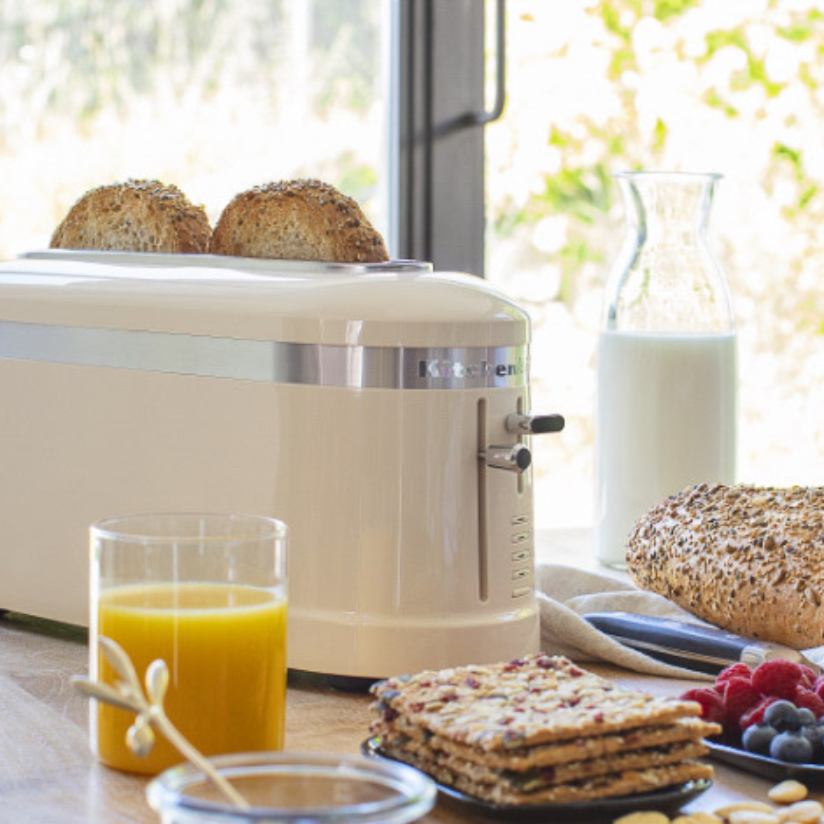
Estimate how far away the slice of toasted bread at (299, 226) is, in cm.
126.3
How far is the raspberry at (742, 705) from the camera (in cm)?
97.2
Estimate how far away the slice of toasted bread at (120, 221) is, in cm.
134.1
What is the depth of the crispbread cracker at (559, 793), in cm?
83.8
